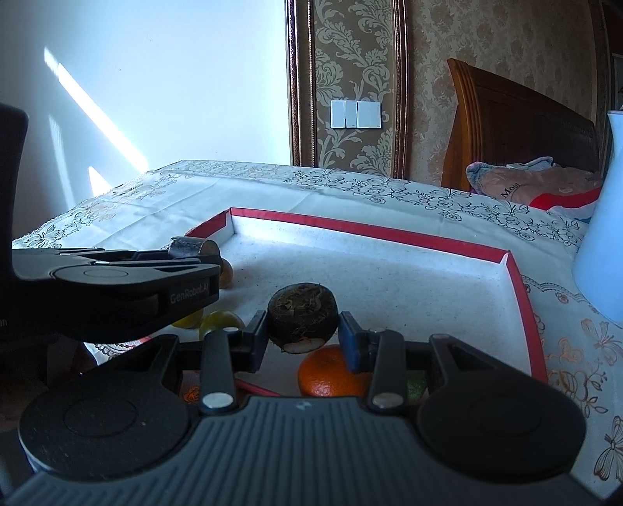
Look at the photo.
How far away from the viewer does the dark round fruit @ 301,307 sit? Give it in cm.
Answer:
13.7 centimetres
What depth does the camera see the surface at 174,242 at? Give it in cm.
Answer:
20.6 centimetres
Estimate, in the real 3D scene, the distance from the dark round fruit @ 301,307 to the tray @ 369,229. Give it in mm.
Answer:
171 millimetres
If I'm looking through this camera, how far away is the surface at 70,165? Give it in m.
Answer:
0.740 metres
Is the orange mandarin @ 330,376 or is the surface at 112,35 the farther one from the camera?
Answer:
the surface at 112,35
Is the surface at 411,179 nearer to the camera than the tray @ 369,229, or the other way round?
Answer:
the tray @ 369,229
